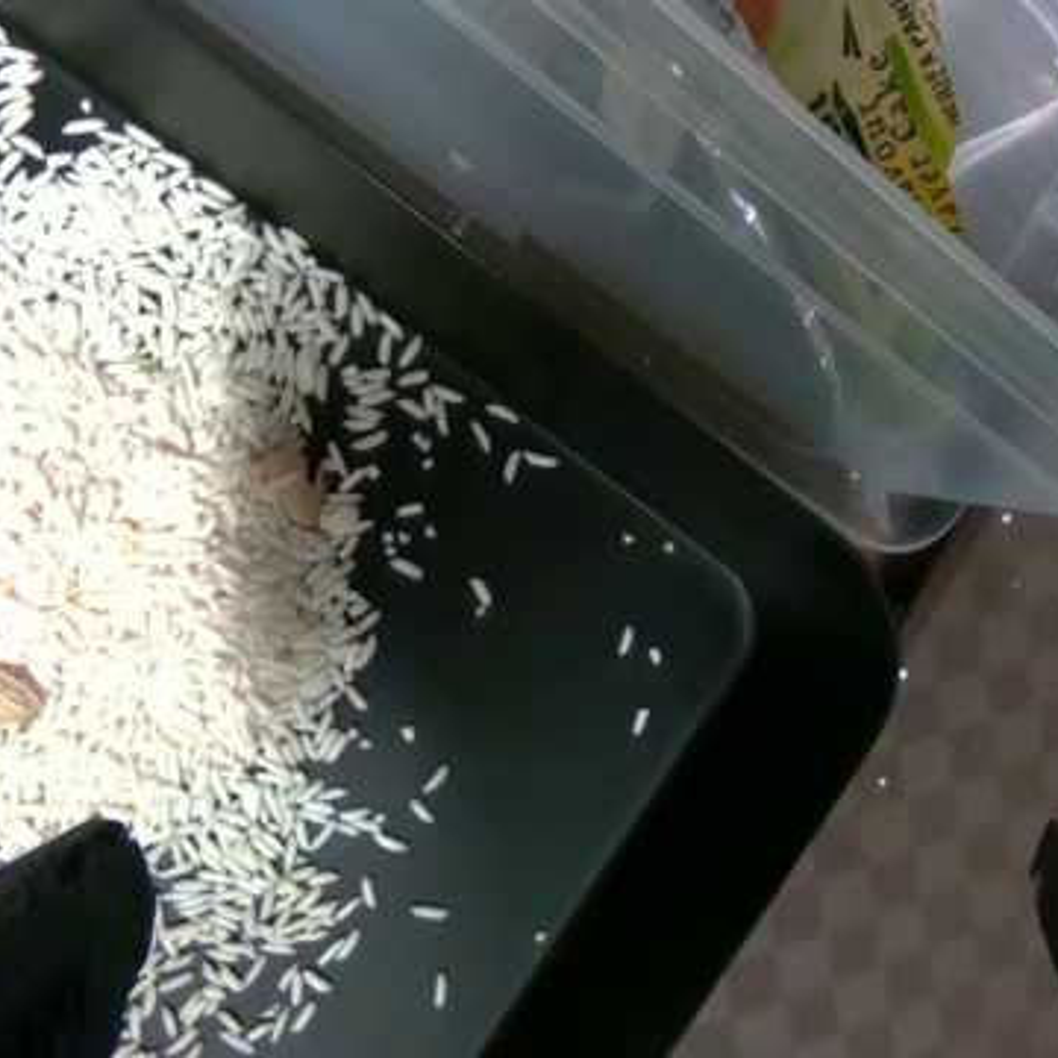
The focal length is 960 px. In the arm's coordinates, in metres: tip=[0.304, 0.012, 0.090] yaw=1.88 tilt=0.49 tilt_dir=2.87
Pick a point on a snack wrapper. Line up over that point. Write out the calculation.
Snack wrapper: pixel (889, 121)
Going straight down, the gripper lands at: (442, 674)
Error right in the image ~ 0.081 m
Error up in the image ~ 0.109 m
Image right, in the arm's axes = (cos(yaw), sin(yaw)) = (cos(1.88), sin(1.88)) = (-0.304, 0.953)
Image up, in the arm's axes = (-sin(yaw), cos(yaw)) = (-0.953, -0.304)
Move = error right * image right + error up * image up = 0.081 * (-0.304, 0.953) + 0.109 * (-0.953, -0.304) = (-0.129, 0.044) m
Goal = tip + move = (0.304, 0.012) + (-0.129, 0.044) = (0.175, 0.056) m
Distance to move = sqrt((-0.129)**2 + 0.044**2) = 0.136 m
Lined up already (within 0.02 m)? 0.136 >= 0.02, so no
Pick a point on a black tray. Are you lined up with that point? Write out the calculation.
Black tray: pixel (815, 692)
Going straight down, the gripper lands at: (442, 674)
Error right in the image ~ 0.072 m
Error up in the image ~ -0.003 m
Image right, in the arm's axes = (cos(yaw), sin(yaw)) = (cos(1.88), sin(1.88)) = (-0.304, 0.953)
Image up, in the arm's axes = (-sin(yaw), cos(yaw)) = (-0.953, -0.304)
Move = error right * image right + error up * image up = 0.072 * (-0.304, 0.953) + (-0.003) * (-0.953, -0.304) = (-0.019, 0.070) m
Goal = tip + move = (0.304, 0.012) + (-0.019, 0.070) = (0.285, 0.082) m
Distance to move = sqrt((-0.019)**2 + 0.070**2) = 0.073 m
Lined up (within 0.02 m)? 0.073 >= 0.02, so no
